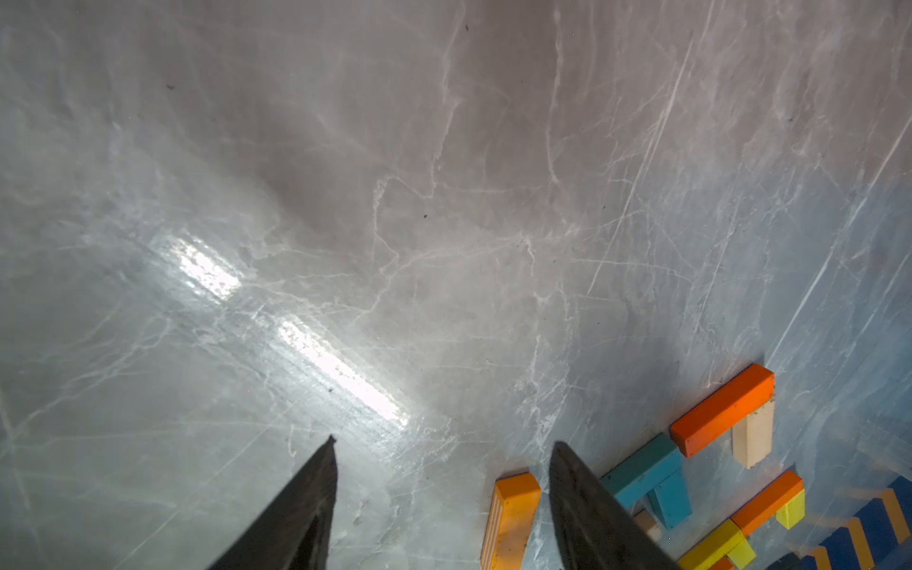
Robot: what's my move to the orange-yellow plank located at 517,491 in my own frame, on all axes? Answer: 48 mm to the right, 126 mm down and 68 mm forward.
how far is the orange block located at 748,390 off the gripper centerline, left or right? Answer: 241 mm to the right.
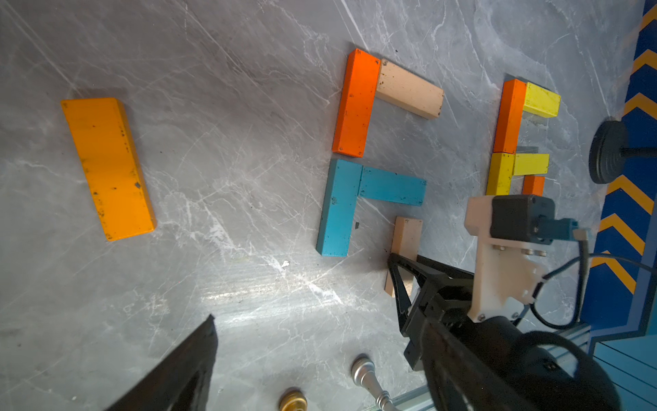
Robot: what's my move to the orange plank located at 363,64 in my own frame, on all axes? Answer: 40 mm to the right, 98 mm up and 184 mm forward.
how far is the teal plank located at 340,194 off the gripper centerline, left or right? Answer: 19 mm to the right.
